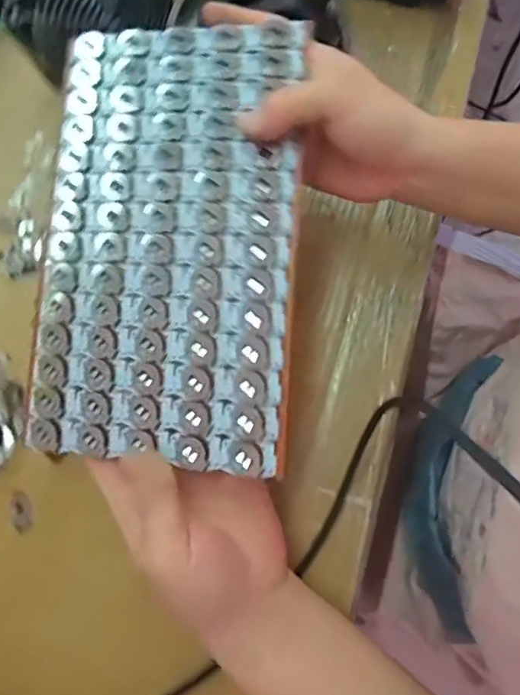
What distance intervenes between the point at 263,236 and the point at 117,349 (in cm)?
10.5

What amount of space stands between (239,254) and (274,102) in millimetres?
84

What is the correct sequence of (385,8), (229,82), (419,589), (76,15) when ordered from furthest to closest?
1. (419,589)
2. (385,8)
3. (76,15)
4. (229,82)

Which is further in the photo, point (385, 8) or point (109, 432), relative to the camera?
point (385, 8)

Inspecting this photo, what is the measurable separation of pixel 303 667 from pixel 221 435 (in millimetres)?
130

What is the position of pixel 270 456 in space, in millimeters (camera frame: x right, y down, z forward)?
(7, 54, 301)

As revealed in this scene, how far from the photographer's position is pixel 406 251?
0.500 metres

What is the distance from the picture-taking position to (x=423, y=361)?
20.06 inches

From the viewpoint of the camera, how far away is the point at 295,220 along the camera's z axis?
0.296 meters

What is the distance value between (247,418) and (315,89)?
17.4 centimetres

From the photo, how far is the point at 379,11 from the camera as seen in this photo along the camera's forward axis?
0.438m

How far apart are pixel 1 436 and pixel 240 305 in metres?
0.217

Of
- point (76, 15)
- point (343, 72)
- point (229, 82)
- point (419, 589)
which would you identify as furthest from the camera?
point (419, 589)

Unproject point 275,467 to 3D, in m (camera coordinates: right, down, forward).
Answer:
(0.009, 0.059, 0.302)

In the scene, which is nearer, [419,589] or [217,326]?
[217,326]

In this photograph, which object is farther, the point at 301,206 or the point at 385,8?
the point at 385,8

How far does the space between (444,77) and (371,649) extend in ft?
1.368

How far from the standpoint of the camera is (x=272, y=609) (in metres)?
0.332

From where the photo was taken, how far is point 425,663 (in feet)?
1.654

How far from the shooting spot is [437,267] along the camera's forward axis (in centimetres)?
50.5

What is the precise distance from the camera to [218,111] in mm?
307

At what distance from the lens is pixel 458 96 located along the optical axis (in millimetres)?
434

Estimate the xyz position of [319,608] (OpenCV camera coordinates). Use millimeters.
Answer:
(36, 146, 346)
